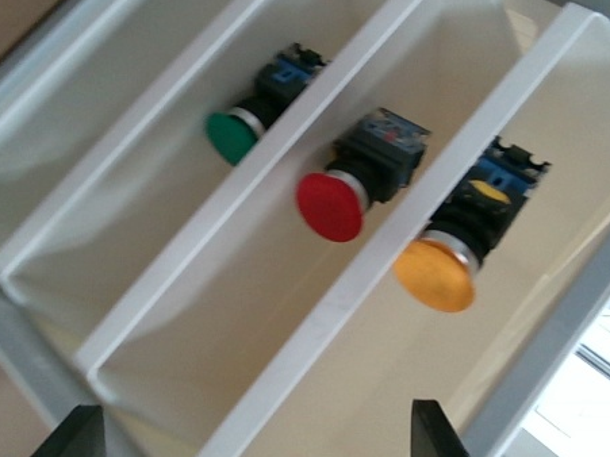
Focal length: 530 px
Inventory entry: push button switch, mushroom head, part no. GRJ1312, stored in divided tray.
**how far away is point <225, 118> from the camera in this shot
(Unit: inches)**
11.3

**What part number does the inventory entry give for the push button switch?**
The part number given is GRJ1312.

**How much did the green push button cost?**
I can't tell its price from the photo.

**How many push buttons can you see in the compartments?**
Three push buttons

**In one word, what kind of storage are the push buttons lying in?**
Drawer

**I want to know how far the button at pixel <448, 256> is from the camera. (Unit: inches)**
8.4

